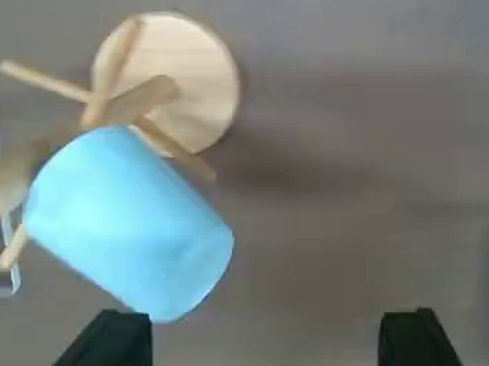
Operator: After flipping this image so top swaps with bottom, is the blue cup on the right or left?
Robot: Left.
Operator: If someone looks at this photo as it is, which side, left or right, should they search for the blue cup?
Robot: Left.
